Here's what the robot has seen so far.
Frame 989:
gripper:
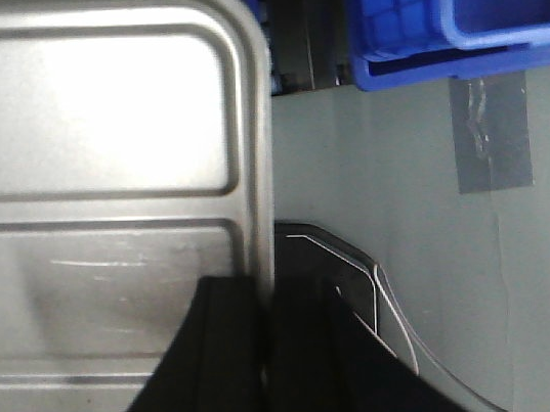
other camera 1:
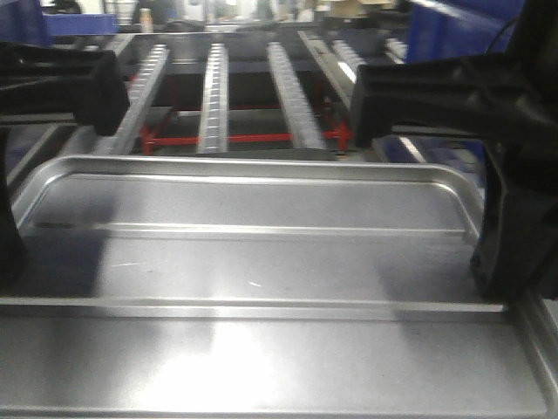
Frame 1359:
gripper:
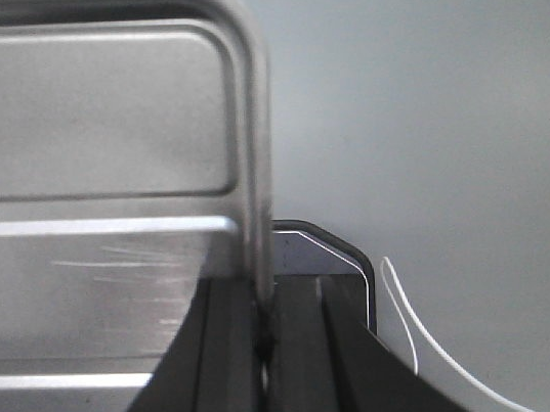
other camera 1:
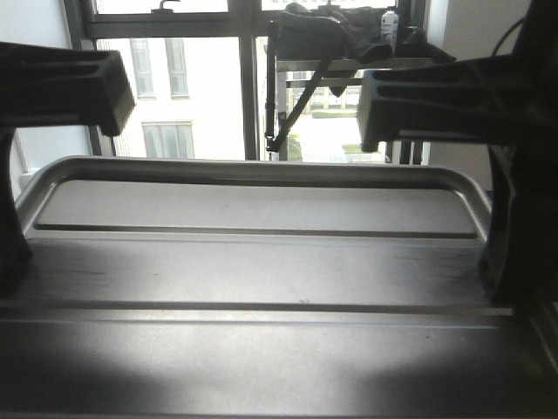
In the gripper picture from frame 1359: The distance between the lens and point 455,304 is 101.4 centimeters.
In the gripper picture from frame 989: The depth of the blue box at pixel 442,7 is 47.5 centimeters.
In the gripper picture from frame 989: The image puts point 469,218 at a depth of 93.5 centimeters.
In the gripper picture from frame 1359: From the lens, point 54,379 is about 14.3 centimeters away.
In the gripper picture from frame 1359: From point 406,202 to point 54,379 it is 89.2 centimeters.
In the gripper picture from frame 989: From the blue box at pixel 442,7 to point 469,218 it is 54.0 centimeters.
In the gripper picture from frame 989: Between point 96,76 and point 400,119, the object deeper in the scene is point 400,119.
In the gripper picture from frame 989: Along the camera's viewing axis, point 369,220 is 92.6 centimeters out.
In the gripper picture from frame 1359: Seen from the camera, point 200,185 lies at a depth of 13.0 centimeters.
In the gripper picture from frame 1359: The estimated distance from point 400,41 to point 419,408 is 102.6 centimeters.
